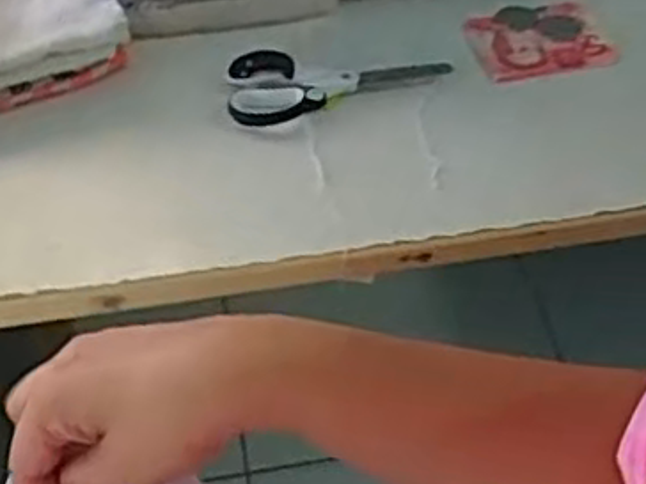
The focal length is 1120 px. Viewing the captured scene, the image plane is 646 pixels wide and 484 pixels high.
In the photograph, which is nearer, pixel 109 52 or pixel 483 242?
pixel 483 242

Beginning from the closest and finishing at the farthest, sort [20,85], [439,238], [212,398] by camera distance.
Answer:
[212,398] → [439,238] → [20,85]

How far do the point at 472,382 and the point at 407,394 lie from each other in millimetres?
33

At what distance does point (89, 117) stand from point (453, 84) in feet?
0.731

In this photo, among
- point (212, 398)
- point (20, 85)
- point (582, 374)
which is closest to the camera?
point (212, 398)

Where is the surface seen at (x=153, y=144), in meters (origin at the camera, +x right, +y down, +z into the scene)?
(-0.102, -0.059, 0.671)

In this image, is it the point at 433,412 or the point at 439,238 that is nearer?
the point at 433,412

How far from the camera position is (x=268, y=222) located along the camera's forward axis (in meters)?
0.630

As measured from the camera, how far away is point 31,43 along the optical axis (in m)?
0.675

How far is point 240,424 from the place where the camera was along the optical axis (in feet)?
1.473

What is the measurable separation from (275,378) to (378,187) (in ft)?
0.688

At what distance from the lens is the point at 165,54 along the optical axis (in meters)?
0.722

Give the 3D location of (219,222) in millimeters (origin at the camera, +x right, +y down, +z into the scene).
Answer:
(-58, -11, 629)

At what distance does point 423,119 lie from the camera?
659 millimetres

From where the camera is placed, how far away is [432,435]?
0.458 meters

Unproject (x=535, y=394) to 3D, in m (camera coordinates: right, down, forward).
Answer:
(0.089, 0.064, 0.479)

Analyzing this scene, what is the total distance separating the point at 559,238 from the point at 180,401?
0.252 m

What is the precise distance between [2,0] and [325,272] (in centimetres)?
29.6

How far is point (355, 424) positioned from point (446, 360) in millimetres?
53

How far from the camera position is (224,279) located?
58.9 centimetres

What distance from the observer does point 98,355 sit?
0.460 meters

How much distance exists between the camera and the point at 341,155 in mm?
643

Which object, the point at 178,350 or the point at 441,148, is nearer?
the point at 178,350
